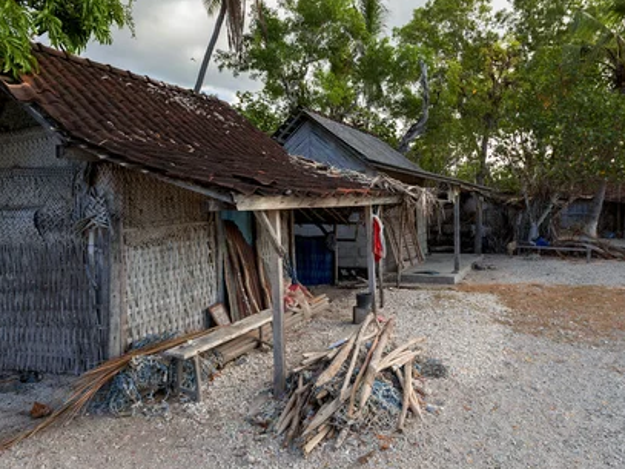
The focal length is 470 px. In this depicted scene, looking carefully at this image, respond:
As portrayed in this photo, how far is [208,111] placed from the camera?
9.04 metres

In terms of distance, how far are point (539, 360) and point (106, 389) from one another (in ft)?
18.3

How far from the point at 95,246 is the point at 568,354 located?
6.58 meters

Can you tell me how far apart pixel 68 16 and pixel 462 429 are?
815 cm

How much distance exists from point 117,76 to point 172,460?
6.04 m

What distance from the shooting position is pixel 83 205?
18.7ft

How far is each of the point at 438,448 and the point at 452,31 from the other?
2531cm

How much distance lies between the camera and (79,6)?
7.52 m

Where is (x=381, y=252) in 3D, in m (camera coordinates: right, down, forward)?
(1.29, 0.34, 8.66)

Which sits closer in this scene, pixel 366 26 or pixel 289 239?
pixel 289 239

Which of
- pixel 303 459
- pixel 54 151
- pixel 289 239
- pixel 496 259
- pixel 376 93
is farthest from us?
pixel 376 93

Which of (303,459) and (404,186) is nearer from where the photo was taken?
(303,459)

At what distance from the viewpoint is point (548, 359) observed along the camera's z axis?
657cm

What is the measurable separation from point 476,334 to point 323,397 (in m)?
4.06

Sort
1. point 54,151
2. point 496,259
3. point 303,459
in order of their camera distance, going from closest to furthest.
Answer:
point 303,459 → point 54,151 → point 496,259

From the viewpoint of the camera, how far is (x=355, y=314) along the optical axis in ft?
28.3

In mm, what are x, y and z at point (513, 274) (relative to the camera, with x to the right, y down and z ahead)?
(6318, 1248, 14374)

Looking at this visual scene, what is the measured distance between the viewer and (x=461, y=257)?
17406 mm

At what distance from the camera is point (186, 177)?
4486mm

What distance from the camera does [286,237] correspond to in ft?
31.0

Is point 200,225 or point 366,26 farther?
point 366,26

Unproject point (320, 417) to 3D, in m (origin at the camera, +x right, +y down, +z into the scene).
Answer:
(0.08, 1.70, 4.48)

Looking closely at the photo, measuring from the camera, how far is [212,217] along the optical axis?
715 centimetres
